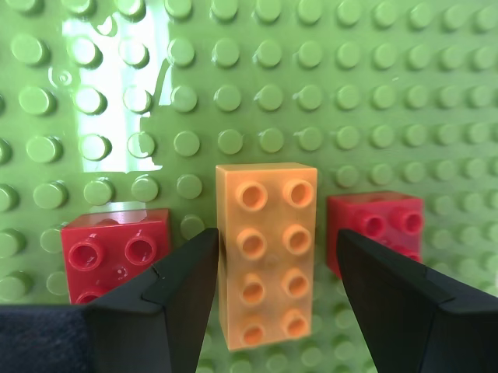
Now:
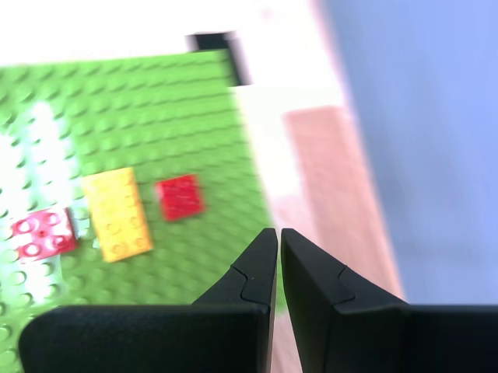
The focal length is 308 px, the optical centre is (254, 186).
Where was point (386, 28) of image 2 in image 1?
out of view
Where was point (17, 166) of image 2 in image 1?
[93, 113]
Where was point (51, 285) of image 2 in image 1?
hidden
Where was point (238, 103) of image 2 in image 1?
out of view
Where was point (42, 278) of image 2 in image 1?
hidden
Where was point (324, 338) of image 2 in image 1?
on the gripper
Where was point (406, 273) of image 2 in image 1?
out of view
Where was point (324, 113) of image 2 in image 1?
out of view
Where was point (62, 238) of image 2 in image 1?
hidden
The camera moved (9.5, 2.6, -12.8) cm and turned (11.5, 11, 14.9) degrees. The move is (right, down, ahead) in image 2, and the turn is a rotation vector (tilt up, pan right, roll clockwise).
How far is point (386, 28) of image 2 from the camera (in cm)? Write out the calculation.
Same point in image 1: out of view, so can't triangulate
Depth by eye ~ 85.0 cm
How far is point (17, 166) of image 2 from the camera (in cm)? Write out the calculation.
Same point in image 1: (93, 113)
Lens distortion: small
Without the rotation = (93, 113) rotated by (-11.5, -11, -14.9) degrees = (4, 227)
Parallax in y = 227 - 166 = 61 px
Pixels from centre = 227 - 186 = 41 px
Depth = (focal length * move down - pixels from centre * move ahead) / parallax = (308 * 2.6 - 41 * (-12.8)) / 61 = (800.8 - (-524.8)) / 61 = 1325.6 / 61 = 21.7 cm
